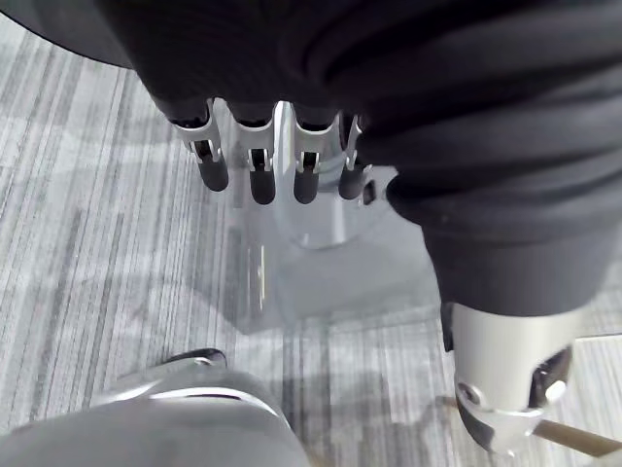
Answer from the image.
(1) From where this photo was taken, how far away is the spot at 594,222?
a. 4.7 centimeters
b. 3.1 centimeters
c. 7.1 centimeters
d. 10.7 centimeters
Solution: a
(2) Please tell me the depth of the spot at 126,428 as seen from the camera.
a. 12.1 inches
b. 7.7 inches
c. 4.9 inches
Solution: b
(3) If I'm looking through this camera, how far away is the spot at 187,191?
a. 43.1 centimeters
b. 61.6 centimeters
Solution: b
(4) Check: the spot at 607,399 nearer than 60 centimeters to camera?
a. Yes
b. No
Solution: b
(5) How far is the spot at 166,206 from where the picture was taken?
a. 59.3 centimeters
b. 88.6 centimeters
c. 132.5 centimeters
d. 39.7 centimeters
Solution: a
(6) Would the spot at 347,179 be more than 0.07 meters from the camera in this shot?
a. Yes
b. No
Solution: a
